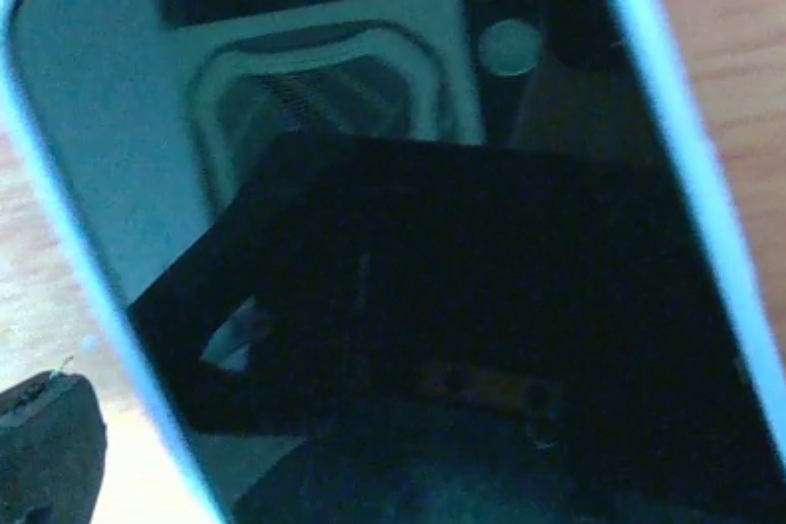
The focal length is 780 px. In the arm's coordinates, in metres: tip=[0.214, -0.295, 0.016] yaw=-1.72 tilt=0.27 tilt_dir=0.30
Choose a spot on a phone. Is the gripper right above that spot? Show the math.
Phone: at (340, 88)
Where the gripper would land: (468, 390)
Error right in the picture ≈ -0.017 m
Error up in the picture ≈ 0.039 m
Picture right, in the arm's axes = (cos(yaw), sin(yaw)) = (cos(-1.72), sin(-1.72)) = (-0.149, -0.989)
Picture up, in the arm's axes = (-sin(yaw), cos(yaw)) = (0.989, -0.149)
Move = error right × picture right + error up × picture up = -0.017 × (-0.149, -0.989) + 0.039 × (0.989, -0.149) = (0.041, 0.011) m
New position = tip + move = (0.214, -0.295) + (0.041, 0.011) = (0.255, -0.284) m
Length of the move = √(0.041² + 0.011²) = 0.042 m
Lined up (within 0.02 m)? 0.042 ≥ 0.02, so no
